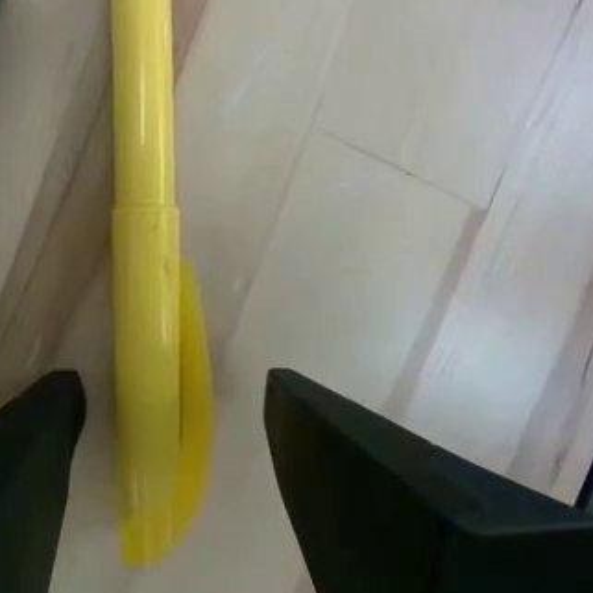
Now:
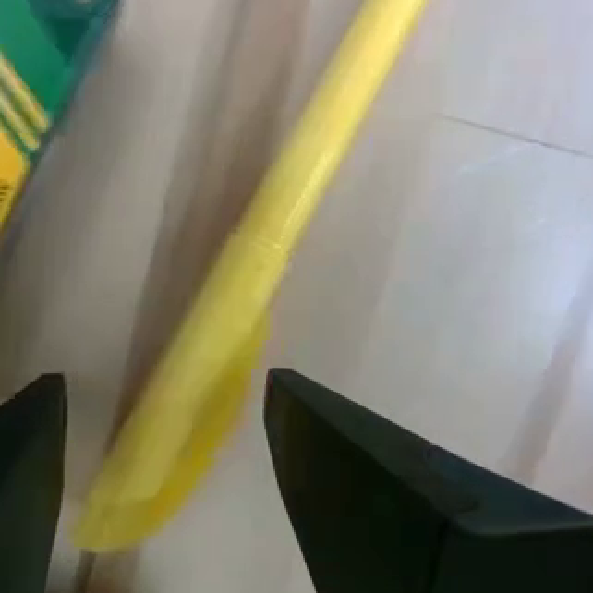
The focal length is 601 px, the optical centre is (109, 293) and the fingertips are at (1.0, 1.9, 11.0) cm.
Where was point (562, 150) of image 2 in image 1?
[423, 182]
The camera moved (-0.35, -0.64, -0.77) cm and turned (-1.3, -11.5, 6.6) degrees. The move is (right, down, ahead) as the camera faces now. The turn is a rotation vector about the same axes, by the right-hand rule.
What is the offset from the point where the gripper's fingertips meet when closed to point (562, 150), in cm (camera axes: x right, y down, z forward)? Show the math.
In image 1: (423, 182)
Lens distortion: small
With the camera's turn undone = (423, 182) rotated by (1.3, 11.5, -6.6) degrees = (580, 103)
Shift in y = 103 - 150 = -47 px
Pixels from centre = 103 - 293 = -190 px
Depth = (focal length × move down - pixels from centre × move ahead) / shift = (601 × (-0.64) - (-190) × (-0.77)) / (-47) = (-384.64 - 146.3) / (-47) = -530.94 / (-47) = 11.3 cm
Right of the camera = (x - centre x) × depth / focal length = (562 - 109) × 11.3 / 601 = 8.5 cm
Down from the camera = (y - centre y) × depth / focal length = (150 - 293) × 11.3 / 601 = -2.7 cm
From the fingertips = (right, down, depth) - fingertips = (8.5, -2.7, 11.3) - (1.0, 1.9, 11.0) = (7.5, -4.6, 0.3) cm
If I closed now, would that point be between the fingertips? no
